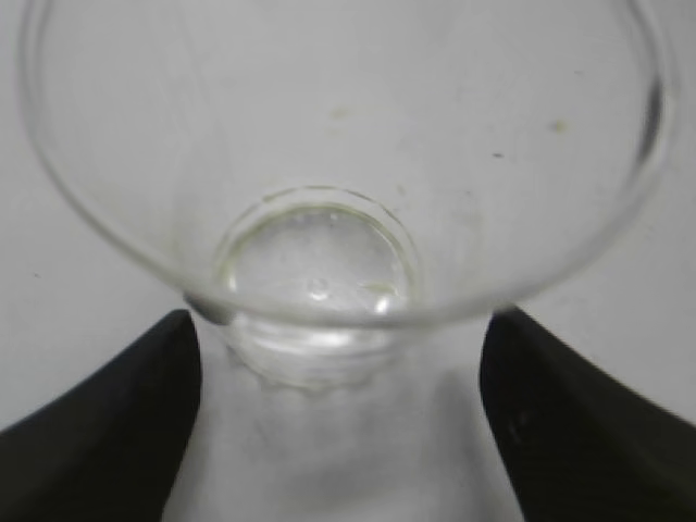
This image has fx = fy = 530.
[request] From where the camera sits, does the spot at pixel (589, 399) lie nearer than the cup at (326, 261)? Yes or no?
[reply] Yes.
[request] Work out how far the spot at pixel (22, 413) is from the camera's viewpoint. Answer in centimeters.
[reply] Close to 12.6cm.
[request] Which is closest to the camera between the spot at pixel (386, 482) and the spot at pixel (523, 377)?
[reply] Should be the spot at pixel (523, 377).
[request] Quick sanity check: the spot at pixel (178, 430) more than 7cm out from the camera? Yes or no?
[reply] Yes.
